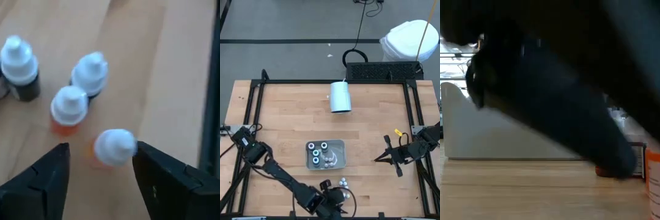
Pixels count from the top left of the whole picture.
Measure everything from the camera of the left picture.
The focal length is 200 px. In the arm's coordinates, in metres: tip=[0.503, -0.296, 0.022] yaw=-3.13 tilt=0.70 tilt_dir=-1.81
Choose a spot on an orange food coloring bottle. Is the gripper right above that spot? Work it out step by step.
Orange food coloring bottle: at (113, 148)
Going straight down, the gripper lands at: (99, 147)
Offset right in the picture ~ 0.002 m
Offset up in the picture ~ -0.003 m
Picture right, in the arm's axes = (cos(yaw), sin(yaw)) = (cos(-3.13), sin(-3.13)) = (-1.000, -0.012)
Picture up, in the arm's axes = (-sin(yaw), cos(yaw)) = (0.012, -1.000)
Move = offset right * picture right + offset up * picture up = 0.002 * (-1.000, -0.012) + (-0.003) * (0.012, -1.000) = (-0.002, 0.003) m
New position = tip + move = (0.503, -0.296) + (-0.002, 0.003) = (0.501, -0.293) m
Distance to move = sqrt((-0.002)**2 + 0.003**2) = 0.004 m
Lined up (within 0.02 m)? 0.004 < 0.02, so yes
